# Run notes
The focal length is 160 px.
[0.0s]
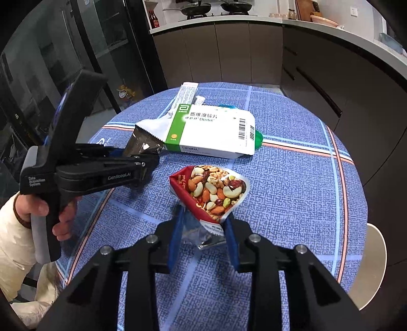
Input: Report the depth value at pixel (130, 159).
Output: 15.6 centimetres
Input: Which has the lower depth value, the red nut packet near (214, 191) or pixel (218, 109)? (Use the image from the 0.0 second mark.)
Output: The red nut packet near (214, 191)
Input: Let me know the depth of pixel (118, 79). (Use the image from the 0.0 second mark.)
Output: 135.0 centimetres
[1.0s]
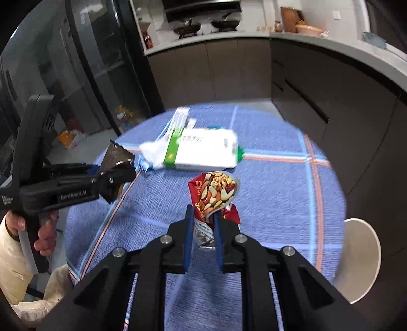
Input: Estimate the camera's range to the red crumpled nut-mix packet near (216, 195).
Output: 12.1 centimetres
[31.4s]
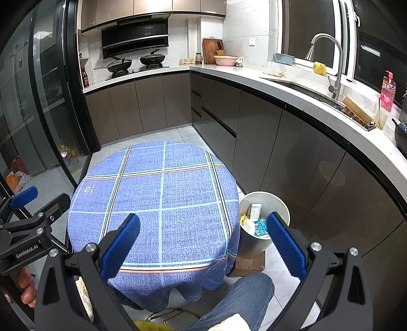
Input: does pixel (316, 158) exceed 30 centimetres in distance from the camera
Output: Yes
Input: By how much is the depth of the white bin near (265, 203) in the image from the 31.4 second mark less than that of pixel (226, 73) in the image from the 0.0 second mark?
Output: 78.9 centimetres
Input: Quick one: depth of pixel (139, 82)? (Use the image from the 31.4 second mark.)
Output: 141.4 centimetres
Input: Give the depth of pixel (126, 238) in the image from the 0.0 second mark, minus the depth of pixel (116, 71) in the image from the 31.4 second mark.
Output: -121.5 centimetres
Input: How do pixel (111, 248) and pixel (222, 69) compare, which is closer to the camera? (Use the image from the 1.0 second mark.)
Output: Pixel (111, 248)
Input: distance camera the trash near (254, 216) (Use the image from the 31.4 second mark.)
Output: 57.2 centimetres
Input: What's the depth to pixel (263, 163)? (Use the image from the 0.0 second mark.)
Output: 19.7 centimetres
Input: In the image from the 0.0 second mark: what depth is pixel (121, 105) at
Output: 133.7 centimetres
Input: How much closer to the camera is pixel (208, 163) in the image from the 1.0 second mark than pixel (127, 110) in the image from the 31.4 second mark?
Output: 130.7 centimetres
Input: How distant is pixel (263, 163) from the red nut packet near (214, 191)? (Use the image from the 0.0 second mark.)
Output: 10.8 centimetres
